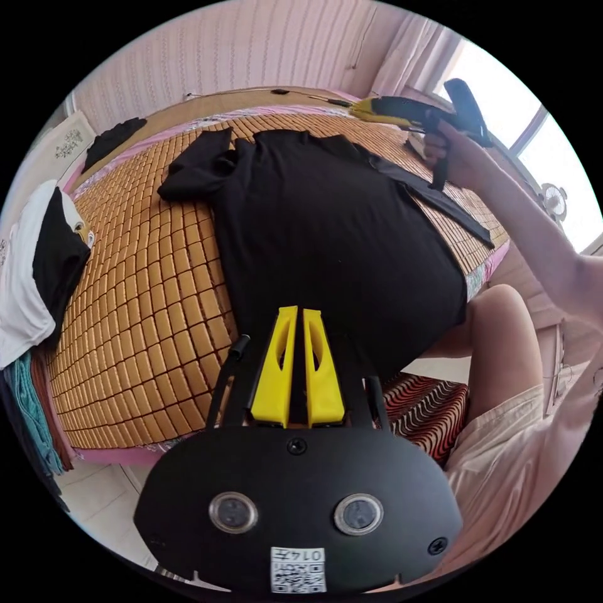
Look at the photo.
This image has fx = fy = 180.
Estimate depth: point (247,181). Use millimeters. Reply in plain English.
Point (247,181) sits 268mm from the camera.
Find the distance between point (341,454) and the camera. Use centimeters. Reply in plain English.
The estimated depth of point (341,454) from the camera is 4.3cm.
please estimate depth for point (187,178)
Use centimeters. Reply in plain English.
Point (187,178) has a depth from the camera of 23.6cm.
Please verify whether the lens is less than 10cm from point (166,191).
No
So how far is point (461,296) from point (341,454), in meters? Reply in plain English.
The actual distance between point (461,296) and point (341,454) is close to 0.378m.
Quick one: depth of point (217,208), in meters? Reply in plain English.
In this image, the depth of point (217,208) is roughly 0.244m.
